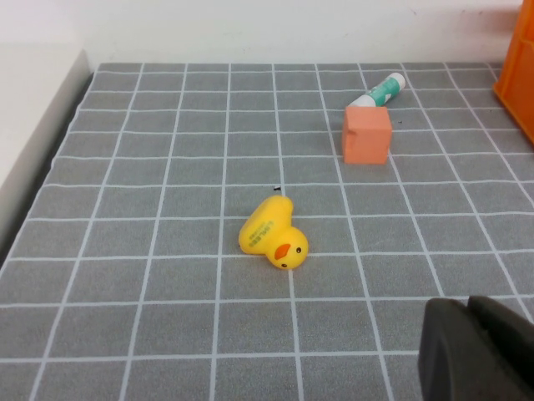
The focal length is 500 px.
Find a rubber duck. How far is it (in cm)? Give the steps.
Location: (273, 236)
Edge pixels: (250, 218), (307, 243)
Size in pixels = sqrt((307 - 250)**2 + (243 - 218)**2) = 62 px
Actual size ~ 4.3 cm
Depth = focal length * actual size / size in pixels = 500 * 4.3 / 62 = 34.7 cm
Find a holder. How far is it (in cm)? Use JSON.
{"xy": [521, 70], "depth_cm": 48.2}
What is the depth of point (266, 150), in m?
0.457
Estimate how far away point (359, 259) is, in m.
0.358
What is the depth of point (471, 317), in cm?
9.9
